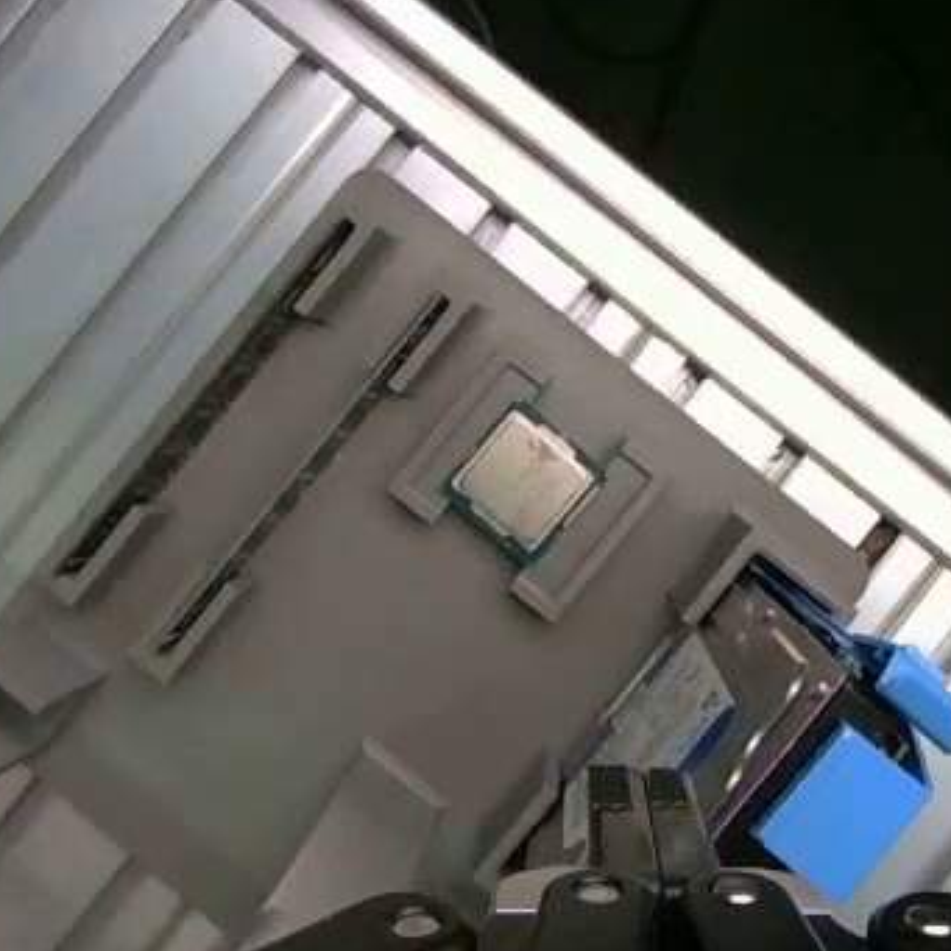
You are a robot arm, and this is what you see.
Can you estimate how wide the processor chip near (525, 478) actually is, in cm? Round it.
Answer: ~3 centimeters
